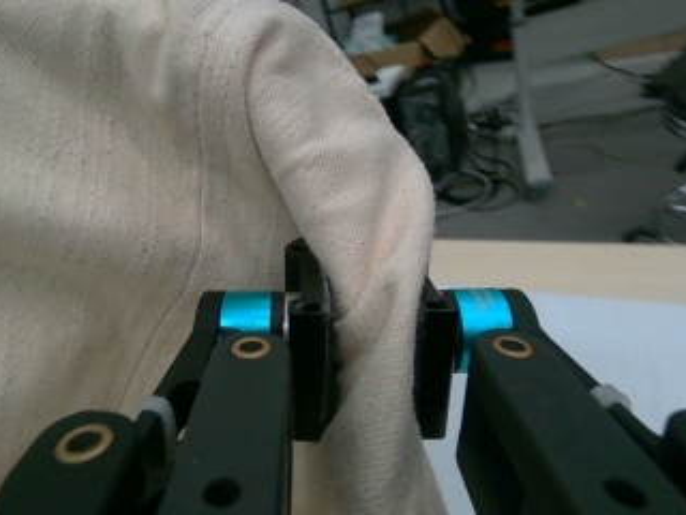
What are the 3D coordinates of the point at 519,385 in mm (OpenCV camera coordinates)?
(24, 17, 64)

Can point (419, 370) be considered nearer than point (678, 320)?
Yes

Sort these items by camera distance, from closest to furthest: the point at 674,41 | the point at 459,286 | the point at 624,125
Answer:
the point at 459,286, the point at 624,125, the point at 674,41

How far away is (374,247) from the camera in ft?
0.316

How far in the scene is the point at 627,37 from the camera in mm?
1516

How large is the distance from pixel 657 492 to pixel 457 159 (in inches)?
70.05

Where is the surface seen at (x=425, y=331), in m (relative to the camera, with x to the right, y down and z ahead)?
(0.015, 0.013, 0.086)

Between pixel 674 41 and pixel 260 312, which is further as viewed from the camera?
pixel 674 41

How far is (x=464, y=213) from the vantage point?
1.556m

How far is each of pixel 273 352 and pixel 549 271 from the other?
0.302 m

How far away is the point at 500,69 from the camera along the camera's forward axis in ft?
8.342

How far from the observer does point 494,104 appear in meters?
2.006

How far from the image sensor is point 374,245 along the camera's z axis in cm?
9.6

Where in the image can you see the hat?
(116,215)

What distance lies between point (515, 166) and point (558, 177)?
164 millimetres

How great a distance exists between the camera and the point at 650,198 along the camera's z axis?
4.422ft

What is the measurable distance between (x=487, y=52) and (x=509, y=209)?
1.487 m

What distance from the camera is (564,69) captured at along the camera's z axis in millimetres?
2234
